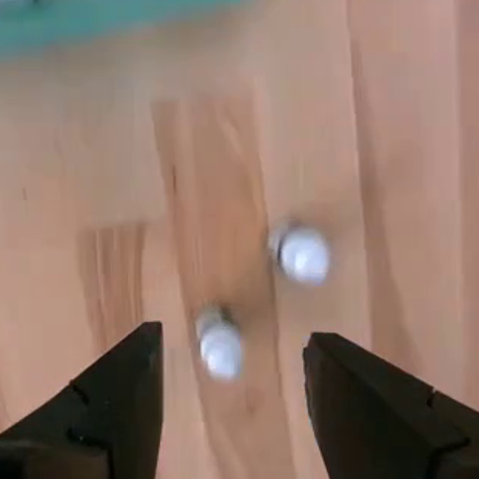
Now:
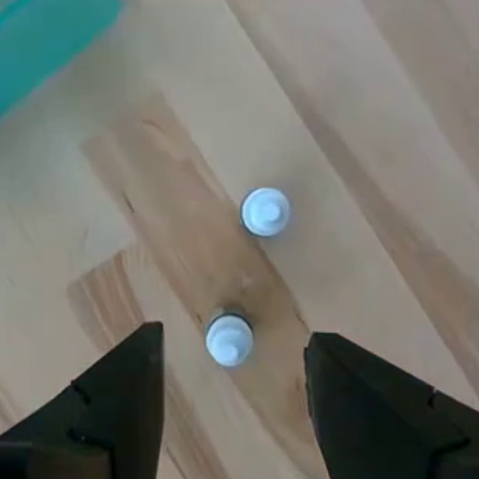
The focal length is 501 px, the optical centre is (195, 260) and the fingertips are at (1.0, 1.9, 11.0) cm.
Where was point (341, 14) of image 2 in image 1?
[438, 105]
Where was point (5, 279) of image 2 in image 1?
[19, 198]
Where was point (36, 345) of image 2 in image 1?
[25, 273]
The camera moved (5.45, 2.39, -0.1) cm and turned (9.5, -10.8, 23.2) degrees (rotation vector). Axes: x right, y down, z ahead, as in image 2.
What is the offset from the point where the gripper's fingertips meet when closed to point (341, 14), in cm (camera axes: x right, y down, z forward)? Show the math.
Match in image 1: (438, 105)
Lens distortion: small
Without the rotation = (438, 105) rotated by (-9.5, 10.8, -23.2) degrees = (475, 75)
Parallax in x = 475 - 341 = 134 px
Pixels from centre = 475 - 195 = 280 px
Depth = (focal length * move right - pixels from centre * move ahead) / parallax = (501 * 5.45 - 280 * (-0.1)) / 134 = (2730.45 - (-28)) / 134 = 2758.45 / 134 = 20.6 cm
Right of the camera = (x - centre x) * depth / focal length = (341 - 195) * 20.6 / 501 = 6.0 cm
Down from the camera = (y - centre y) * depth / focal length = (14 - 260) * 20.6 / 501 = -10.1 cm
From the fingertips = (right, down, depth) - fingertips = (6.0, -10.1, 20.6) - (1.0, 1.9, 11.0) = (5.0, -12.0, 9.6) cm
Between the fingers? no
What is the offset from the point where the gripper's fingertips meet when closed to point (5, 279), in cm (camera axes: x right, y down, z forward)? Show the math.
Match in image 1: (19, 198)
Lens distortion: small
Without the rotation = (19, 198) rotated by (-9.5, 10.8, -23.2) degrees = (124, 333)
Parallax in x = 124 - 5 = 119 px
Pixels from centre = 124 - 195 = -71 px
Depth = (focal length * move right - pixels from centre * move ahead) / parallax = (501 * 5.45 - (-71) * (-0.1)) / 119 = (2730.45 - 7.1) / 119 = 2723.35 / 119 = 22.9 cm
Right of the camera = (x - centre x) * depth / focal length = (5 - 195) * 22.9 / 501 = -8.7 cm
Down from the camera = (y - centre y) * depth / focal length = (279 - 260) * 22.9 / 501 = 0.9 cm
From the fingertips = (right, down, depth) - fingertips = (-8.7, 0.9, 22.9) - (1.0, 1.9, 11.0) = (-9.7, -1.0, 11.9) cm
Between the fingers? no
